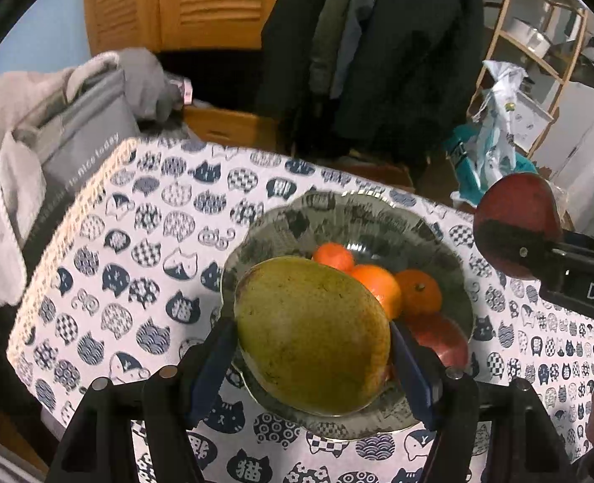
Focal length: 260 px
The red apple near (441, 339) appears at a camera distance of 0.154m.
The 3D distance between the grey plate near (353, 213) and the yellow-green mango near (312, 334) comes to 0.244m.
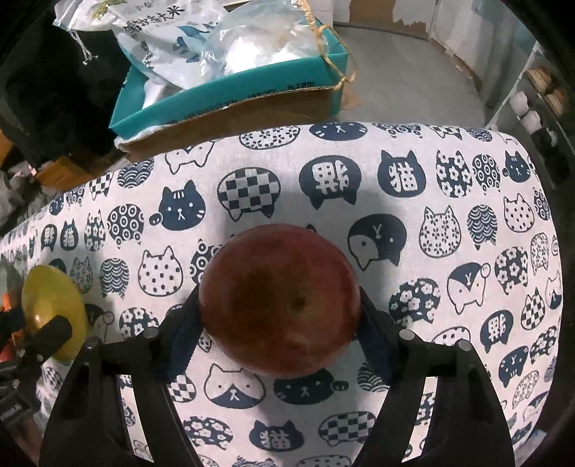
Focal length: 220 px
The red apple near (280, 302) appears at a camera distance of 0.081m.
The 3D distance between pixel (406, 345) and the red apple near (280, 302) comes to 0.052m.
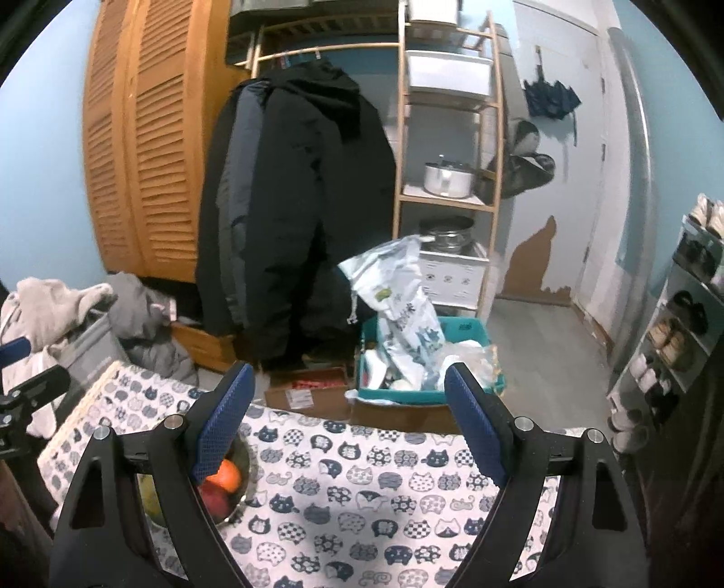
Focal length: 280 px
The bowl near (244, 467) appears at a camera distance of 0.360m.
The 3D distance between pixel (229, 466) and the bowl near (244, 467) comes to 0.025m.
